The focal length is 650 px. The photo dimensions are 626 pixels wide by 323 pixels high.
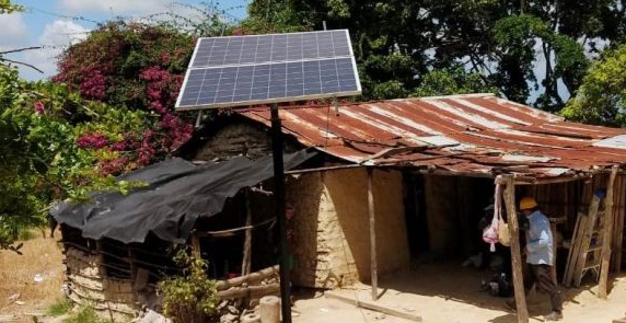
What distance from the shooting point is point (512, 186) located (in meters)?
7.97

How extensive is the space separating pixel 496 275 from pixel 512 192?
93.2 inches

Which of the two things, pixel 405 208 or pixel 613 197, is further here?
pixel 405 208

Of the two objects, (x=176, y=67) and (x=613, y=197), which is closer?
(x=613, y=197)

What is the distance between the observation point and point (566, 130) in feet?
44.4

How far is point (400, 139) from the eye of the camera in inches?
458

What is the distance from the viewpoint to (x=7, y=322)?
36.2 ft

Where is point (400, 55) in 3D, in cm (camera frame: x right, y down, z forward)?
(250, -305, 1882)

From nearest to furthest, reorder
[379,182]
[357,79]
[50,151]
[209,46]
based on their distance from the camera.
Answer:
[50,151]
[357,79]
[209,46]
[379,182]

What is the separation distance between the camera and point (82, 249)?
446 inches

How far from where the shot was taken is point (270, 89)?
5.80 metres

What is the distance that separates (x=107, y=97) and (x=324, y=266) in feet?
32.8

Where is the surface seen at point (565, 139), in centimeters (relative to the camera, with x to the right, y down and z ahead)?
(472, -41, 1241)

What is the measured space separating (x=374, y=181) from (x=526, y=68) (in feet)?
36.9

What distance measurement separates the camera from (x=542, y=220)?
861 centimetres

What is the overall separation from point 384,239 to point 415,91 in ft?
29.1

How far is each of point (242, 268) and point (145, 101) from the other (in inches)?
366

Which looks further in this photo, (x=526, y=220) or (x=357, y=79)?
(x=526, y=220)

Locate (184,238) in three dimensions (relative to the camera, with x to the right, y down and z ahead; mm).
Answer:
(-1741, 1037, 8790)

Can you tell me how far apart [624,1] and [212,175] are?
15244 mm

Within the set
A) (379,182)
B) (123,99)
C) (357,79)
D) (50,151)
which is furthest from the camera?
(123,99)

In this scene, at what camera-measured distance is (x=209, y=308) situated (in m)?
8.74

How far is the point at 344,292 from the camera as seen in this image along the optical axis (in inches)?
408
